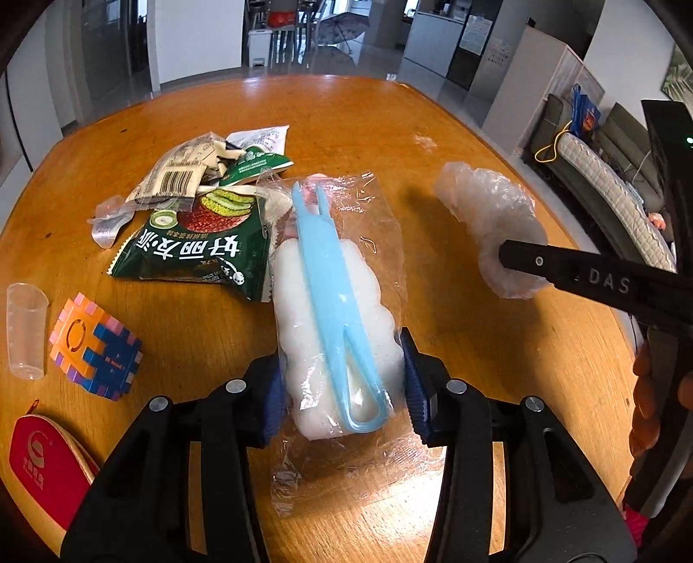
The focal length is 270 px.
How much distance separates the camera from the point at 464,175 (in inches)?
7.04

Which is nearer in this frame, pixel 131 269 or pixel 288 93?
pixel 131 269

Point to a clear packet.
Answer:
(334, 312)

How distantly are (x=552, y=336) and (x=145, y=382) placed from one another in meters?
0.29

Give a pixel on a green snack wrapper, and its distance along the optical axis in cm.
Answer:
(195, 256), 13.3 cm

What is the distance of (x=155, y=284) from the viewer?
137 mm

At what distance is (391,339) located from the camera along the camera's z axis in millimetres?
101

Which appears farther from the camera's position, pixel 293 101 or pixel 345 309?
pixel 293 101

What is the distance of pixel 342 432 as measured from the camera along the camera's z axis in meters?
0.08

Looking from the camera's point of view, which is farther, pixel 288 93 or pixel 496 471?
pixel 288 93

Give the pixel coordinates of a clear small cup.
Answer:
[26,329]

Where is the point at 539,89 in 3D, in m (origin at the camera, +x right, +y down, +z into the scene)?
(1.198, -1.188, 1.017)

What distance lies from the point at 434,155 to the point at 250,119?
0.740 feet

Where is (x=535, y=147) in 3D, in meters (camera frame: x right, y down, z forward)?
(1.248, -0.876, 1.301)

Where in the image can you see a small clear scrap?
[106,221]

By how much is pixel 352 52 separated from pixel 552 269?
4.12m

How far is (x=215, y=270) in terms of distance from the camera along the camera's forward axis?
0.14 m

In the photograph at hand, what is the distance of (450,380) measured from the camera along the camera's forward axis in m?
0.08

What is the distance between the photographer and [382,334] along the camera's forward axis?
101mm

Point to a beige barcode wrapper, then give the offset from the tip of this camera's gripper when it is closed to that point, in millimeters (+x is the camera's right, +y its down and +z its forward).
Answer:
[182, 173], offset (-112, -106, 15)

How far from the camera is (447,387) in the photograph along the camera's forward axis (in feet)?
0.25

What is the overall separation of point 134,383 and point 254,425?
0.331 ft

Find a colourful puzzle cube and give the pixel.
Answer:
(95,347)
